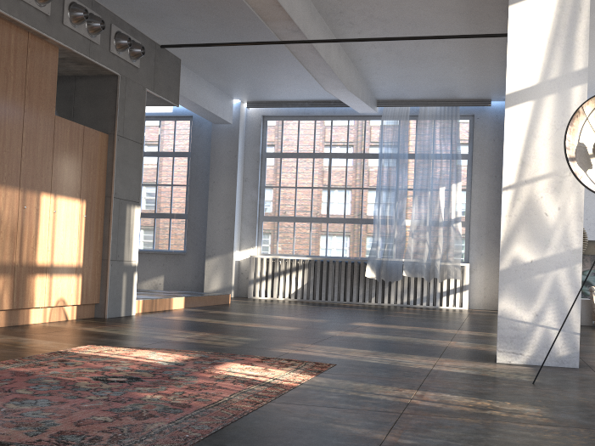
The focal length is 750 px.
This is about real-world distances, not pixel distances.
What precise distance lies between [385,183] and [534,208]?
9208mm

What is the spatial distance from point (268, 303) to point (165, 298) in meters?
3.24

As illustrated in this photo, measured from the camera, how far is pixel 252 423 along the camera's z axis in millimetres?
3057

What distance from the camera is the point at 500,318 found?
218 inches

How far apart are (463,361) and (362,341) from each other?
1458 mm

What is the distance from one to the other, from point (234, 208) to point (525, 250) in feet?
33.3

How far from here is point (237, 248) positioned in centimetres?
1536

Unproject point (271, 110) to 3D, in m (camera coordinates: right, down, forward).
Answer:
(-0.54, -2.32, 15.55)

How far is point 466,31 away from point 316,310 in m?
4.64

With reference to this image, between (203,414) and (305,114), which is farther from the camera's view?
(305,114)

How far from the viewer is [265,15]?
340 inches

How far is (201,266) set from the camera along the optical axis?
51.5 ft

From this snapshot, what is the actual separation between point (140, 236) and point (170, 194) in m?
1.11

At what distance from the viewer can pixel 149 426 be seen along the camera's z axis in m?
2.90

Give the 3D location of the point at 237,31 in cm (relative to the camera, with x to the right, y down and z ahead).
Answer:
(-86, -272, 1080)

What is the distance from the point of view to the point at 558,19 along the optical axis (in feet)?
18.3

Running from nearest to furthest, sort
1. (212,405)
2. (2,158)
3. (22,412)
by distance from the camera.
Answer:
(22,412) → (212,405) → (2,158)

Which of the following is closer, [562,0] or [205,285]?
[562,0]

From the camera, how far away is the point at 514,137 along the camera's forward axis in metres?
5.60

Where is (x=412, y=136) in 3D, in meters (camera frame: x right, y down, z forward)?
(2.25, -1.70, 14.73)

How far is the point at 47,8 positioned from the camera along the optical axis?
282 inches

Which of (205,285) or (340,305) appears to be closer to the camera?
(340,305)

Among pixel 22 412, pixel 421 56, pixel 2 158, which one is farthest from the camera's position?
pixel 421 56
